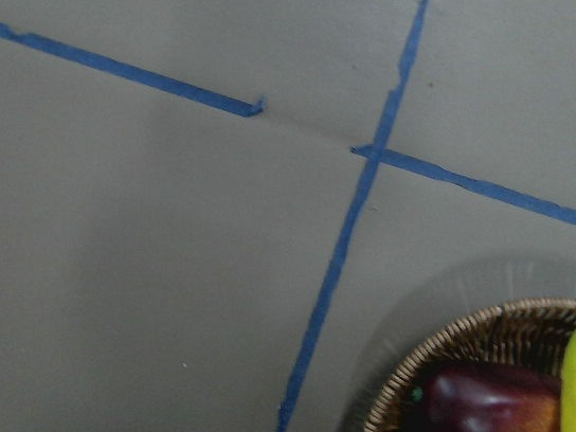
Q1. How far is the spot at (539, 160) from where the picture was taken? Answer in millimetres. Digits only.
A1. 340

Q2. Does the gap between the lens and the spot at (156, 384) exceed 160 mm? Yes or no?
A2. Yes

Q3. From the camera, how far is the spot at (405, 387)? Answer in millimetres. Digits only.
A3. 305

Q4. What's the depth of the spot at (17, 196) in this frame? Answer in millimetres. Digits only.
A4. 340

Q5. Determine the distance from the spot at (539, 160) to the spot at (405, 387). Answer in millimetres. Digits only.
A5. 181

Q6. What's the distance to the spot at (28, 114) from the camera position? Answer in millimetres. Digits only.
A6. 339

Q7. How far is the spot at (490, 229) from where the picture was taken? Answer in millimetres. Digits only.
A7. 341

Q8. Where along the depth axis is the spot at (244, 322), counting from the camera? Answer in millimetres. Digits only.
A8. 343

